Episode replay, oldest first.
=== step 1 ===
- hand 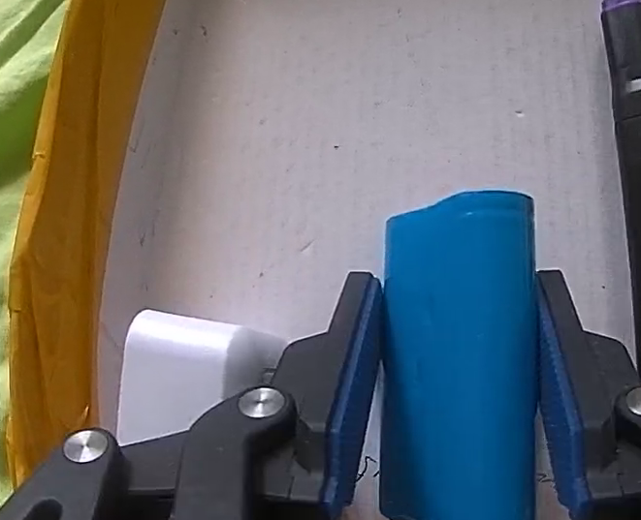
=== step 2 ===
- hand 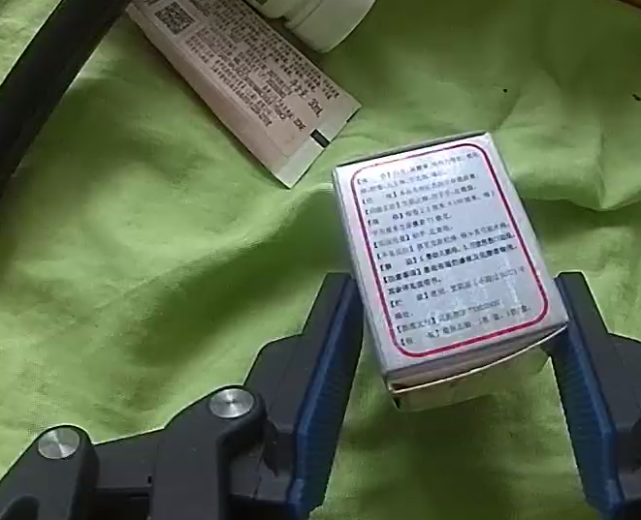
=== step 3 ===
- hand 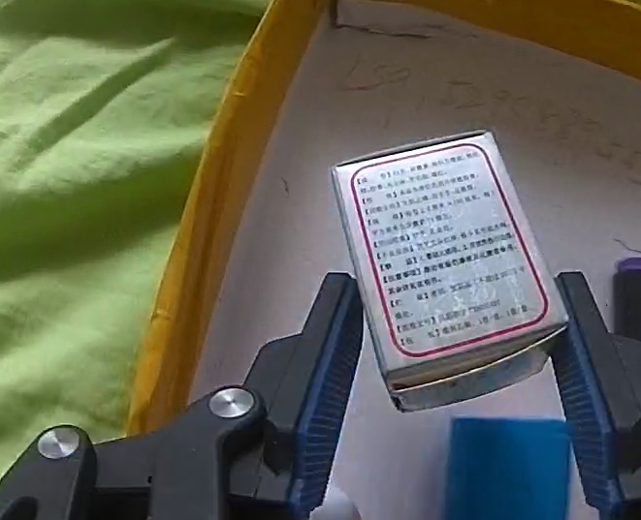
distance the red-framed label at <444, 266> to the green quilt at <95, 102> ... 130 mm
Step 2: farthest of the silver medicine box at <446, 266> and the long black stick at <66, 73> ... The long black stick
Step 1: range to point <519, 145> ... 135 mm
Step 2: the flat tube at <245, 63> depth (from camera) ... 160 mm
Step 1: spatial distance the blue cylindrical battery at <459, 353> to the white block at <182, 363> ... 48 mm
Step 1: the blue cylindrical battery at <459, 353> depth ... 102 mm
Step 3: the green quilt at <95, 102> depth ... 178 mm
